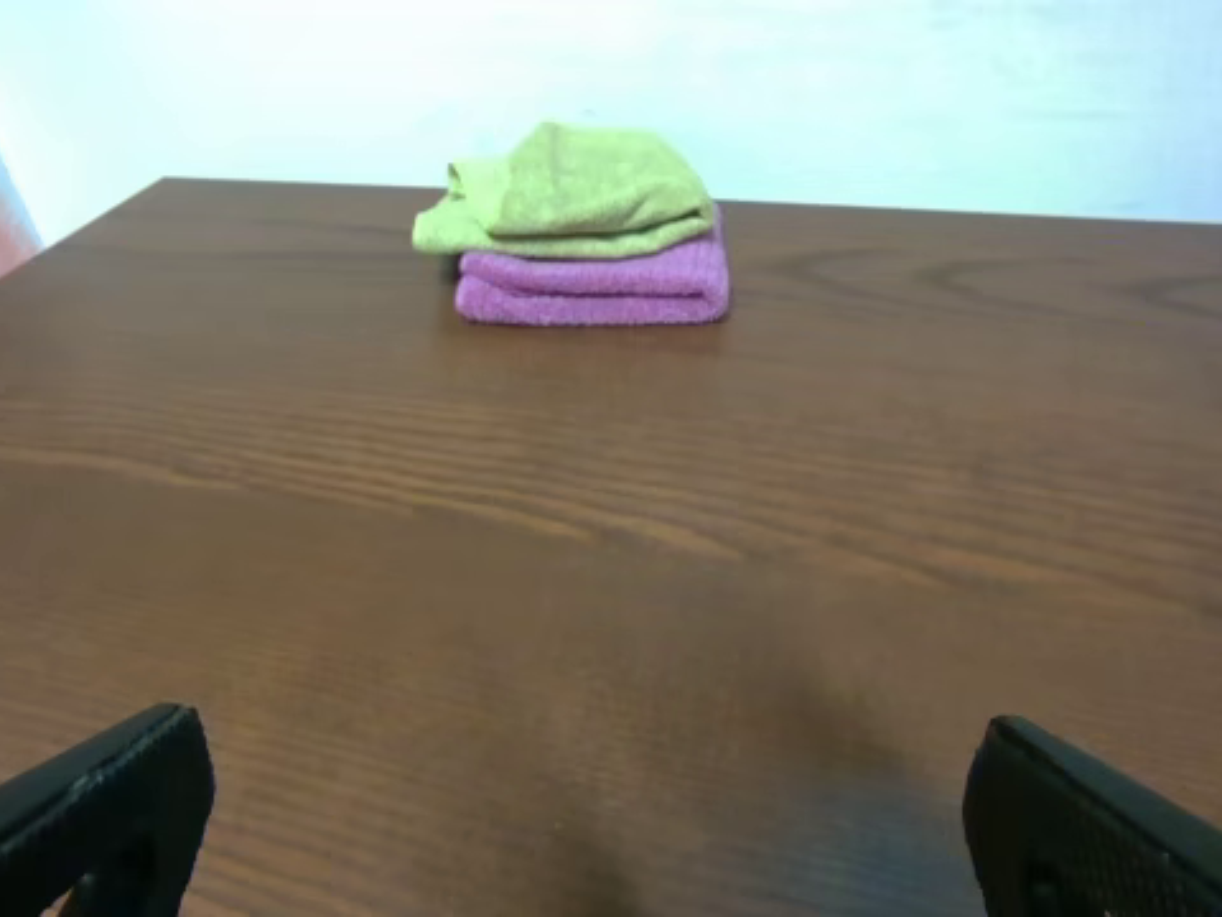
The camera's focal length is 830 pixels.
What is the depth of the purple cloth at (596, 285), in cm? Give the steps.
Real span ≈ 14.8 cm
Edges: (457, 307), (726, 266)
Apparent span = √((726 − 457)² + (307 − 266)²) = 272 px
Distance = focal length × real span ÷ apparent span = 830 × 14.8 ÷ 272 = 45.2 cm
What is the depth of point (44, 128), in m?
0.702
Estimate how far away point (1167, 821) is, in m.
0.069
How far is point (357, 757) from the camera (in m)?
0.262
